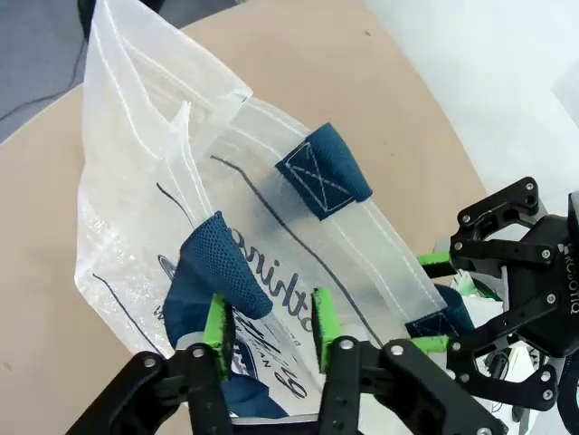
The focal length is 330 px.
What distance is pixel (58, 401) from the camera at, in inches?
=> About 10.6 inches.
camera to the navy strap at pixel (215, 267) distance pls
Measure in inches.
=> About 5.1 inches.
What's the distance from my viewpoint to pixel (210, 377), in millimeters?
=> About 93 millimeters.
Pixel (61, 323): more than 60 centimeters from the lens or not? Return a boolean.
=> False
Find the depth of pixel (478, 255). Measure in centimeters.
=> About 17.7 centimeters.
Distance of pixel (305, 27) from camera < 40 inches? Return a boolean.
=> True
